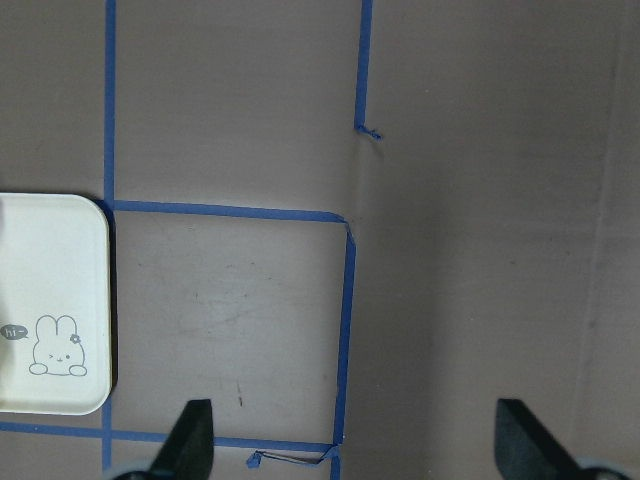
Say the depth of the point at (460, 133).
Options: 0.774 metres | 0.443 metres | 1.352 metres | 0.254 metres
0.443 metres
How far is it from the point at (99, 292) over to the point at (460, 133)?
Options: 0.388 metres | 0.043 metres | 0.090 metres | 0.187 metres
0.388 metres
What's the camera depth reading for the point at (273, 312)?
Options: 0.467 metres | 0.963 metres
0.467 metres
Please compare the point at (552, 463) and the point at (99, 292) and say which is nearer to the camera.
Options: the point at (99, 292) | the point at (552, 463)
the point at (552, 463)
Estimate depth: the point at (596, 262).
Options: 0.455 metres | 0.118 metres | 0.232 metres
0.455 metres
